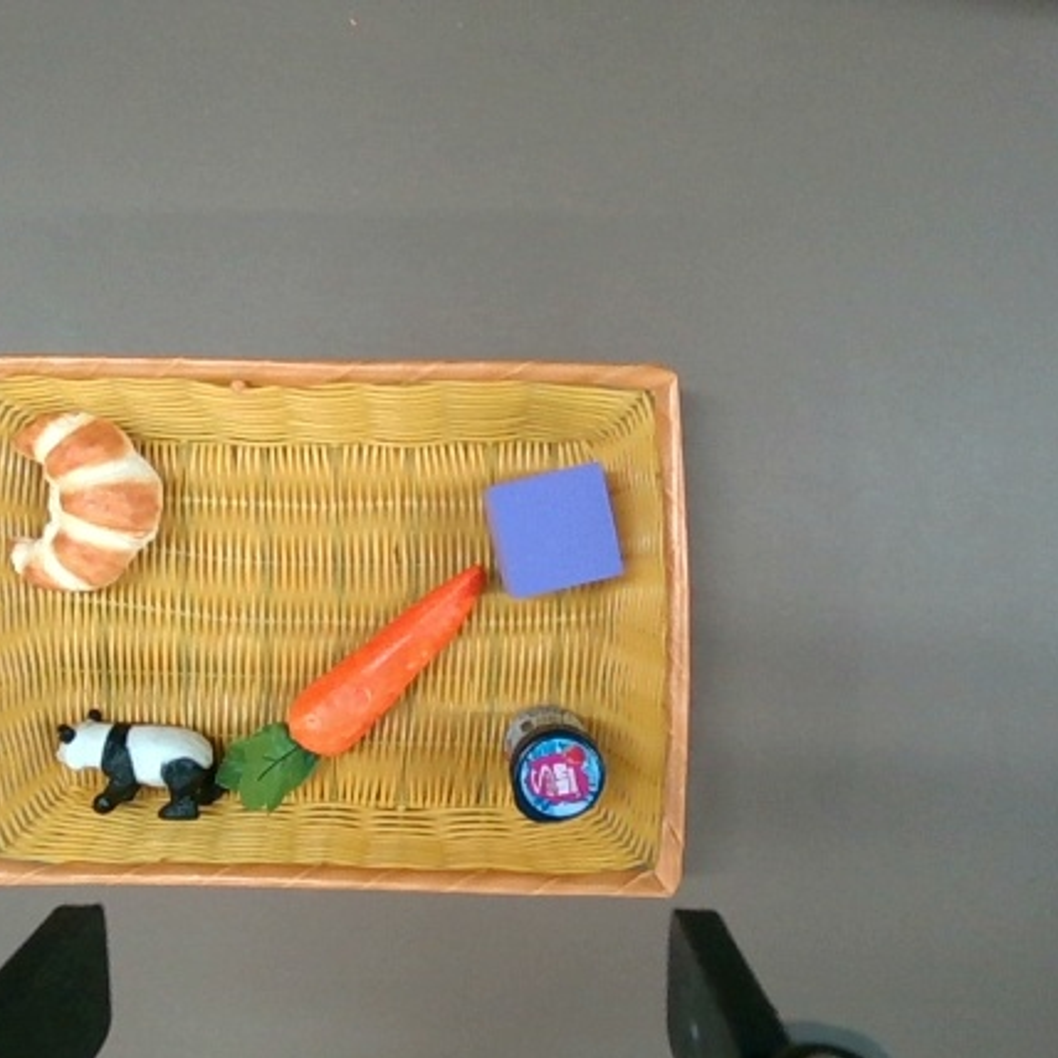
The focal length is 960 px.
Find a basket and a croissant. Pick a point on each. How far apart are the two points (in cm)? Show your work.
Basket: at (327, 483), depth ≈ 56.4 cm
Croissant: at (107, 493), depth ≈ 51.5 cm
Difference in the image plane ≈ 11.3 cm
Depth difference = 56.4 - 51.5 = 4.9 cm
Straight-line distance = √(difference in the image plane² + depth difference²) = √(11.3² + 4.9²) = 12.3 cm
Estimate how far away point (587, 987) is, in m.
0.587
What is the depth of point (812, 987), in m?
0.586
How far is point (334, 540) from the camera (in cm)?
56.6
